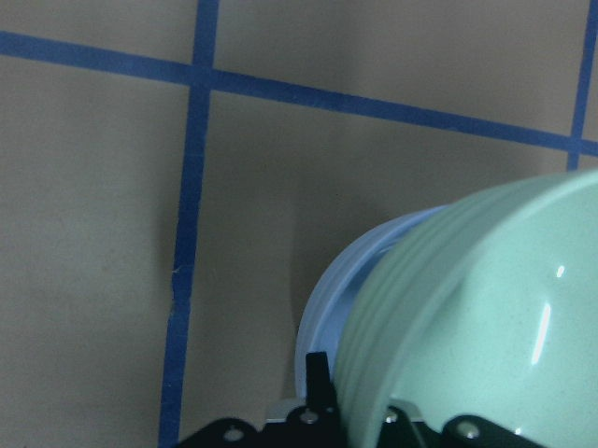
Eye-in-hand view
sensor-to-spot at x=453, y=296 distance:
0.159 m
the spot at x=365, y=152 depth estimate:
0.239 m
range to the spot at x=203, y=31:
0.208 m
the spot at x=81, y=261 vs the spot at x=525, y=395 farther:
The spot at x=81, y=261
